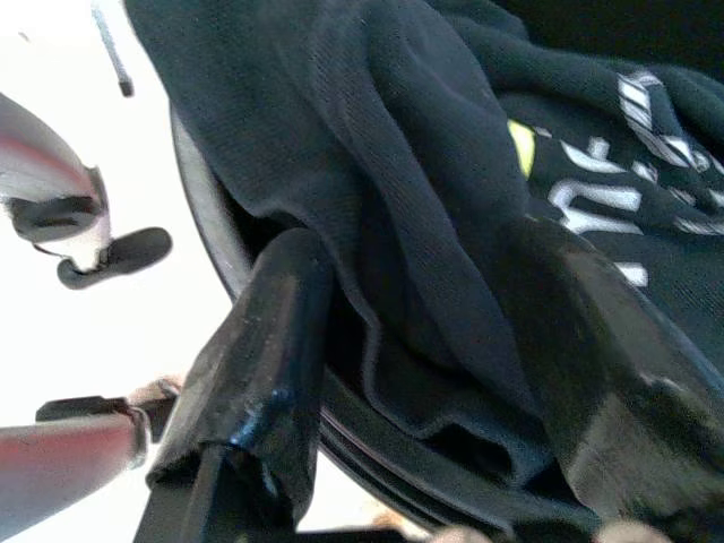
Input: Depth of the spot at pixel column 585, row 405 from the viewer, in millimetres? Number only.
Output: 66
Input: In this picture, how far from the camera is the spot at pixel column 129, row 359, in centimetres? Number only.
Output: 70.6
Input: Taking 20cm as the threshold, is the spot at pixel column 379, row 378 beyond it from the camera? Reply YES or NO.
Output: NO.
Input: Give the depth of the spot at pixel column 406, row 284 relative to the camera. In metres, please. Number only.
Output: 0.106
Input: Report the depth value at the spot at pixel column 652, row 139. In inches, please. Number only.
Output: 6.7
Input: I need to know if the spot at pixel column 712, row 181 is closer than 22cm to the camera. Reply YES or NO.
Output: YES.
